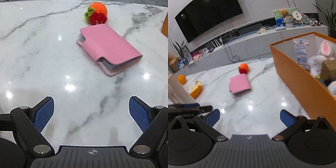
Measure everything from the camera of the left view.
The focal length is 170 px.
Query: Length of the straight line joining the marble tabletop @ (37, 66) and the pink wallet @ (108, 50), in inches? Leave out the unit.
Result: 4.4
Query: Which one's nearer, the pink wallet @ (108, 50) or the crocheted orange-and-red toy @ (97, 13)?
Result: pink wallet
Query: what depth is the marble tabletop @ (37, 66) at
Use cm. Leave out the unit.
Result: 25.1
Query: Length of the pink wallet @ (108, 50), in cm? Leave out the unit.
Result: 10.2
